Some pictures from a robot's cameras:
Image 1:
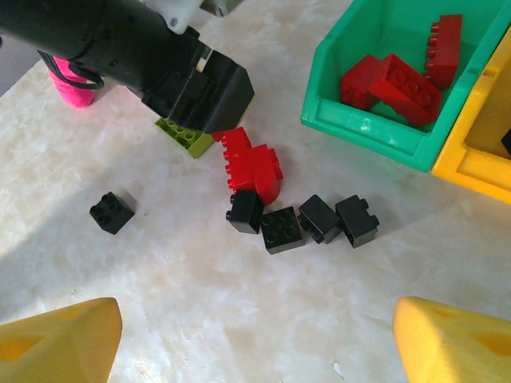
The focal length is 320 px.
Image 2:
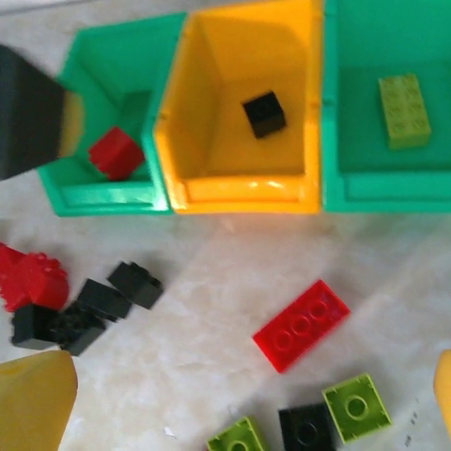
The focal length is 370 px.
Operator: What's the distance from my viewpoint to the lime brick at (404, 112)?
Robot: 11.9 inches
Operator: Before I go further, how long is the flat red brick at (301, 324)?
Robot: 2.5 inches
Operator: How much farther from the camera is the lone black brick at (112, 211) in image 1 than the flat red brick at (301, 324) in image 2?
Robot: 2.6 inches
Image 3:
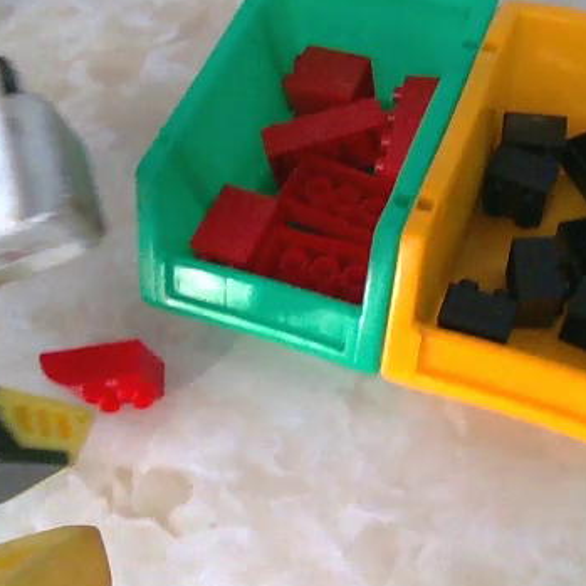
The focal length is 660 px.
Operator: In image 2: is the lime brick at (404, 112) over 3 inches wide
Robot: no
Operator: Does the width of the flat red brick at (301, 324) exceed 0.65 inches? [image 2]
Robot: yes
